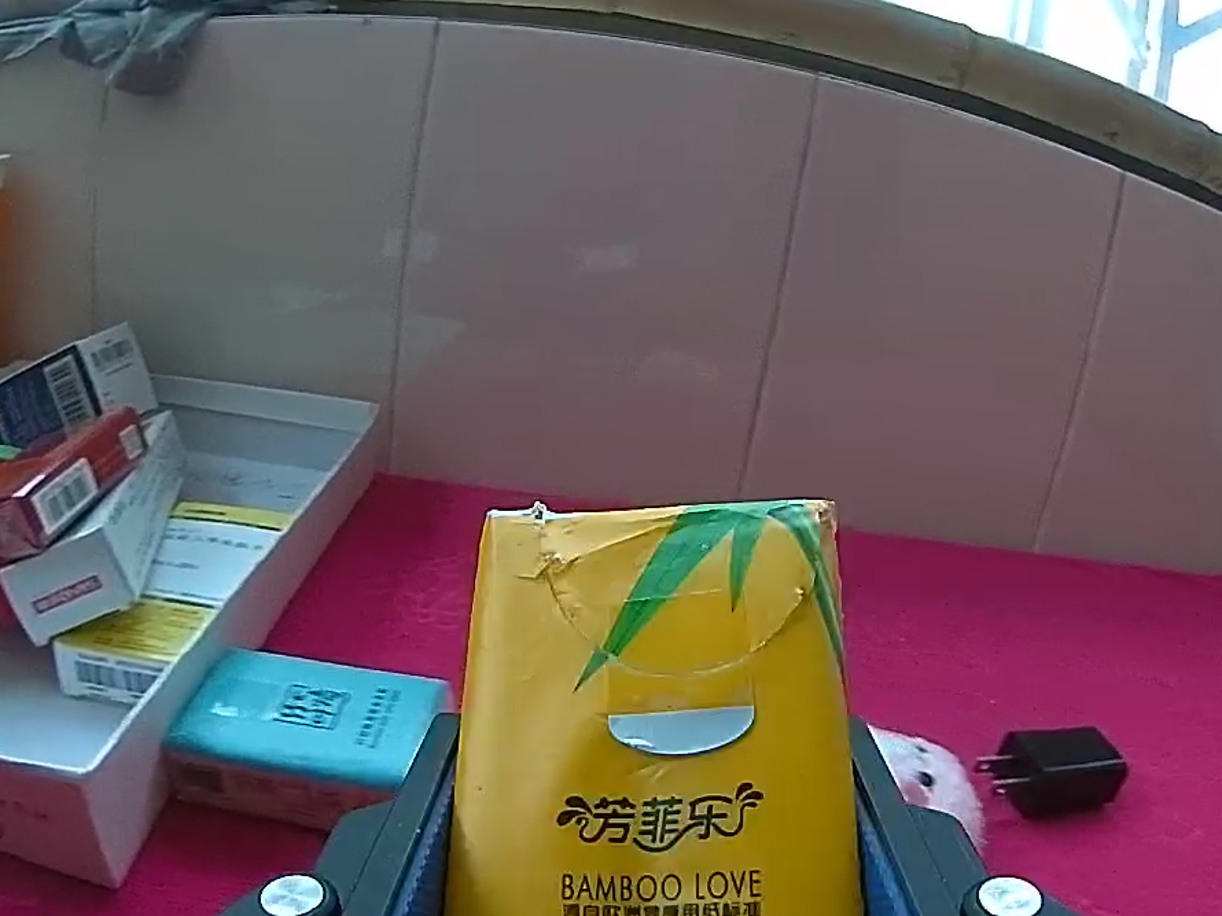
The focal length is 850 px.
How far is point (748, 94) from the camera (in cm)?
38.6
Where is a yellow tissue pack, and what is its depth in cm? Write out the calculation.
Location: (656, 740)
Edges: (456, 774), (849, 765)
Size in the image = √((849 - 456)² + (774 - 765)²) = 393 px
Physical size ≈ 4.7 cm
Distance = focal length · physical size / size in the image = 850 · 4.7 / 393 = 10.2 cm
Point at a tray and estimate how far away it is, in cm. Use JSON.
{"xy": [107, 809], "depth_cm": 16.7}
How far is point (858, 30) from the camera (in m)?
0.405
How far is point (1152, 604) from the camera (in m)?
0.443
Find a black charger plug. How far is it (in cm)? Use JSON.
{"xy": [1055, 771], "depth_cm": 25.3}
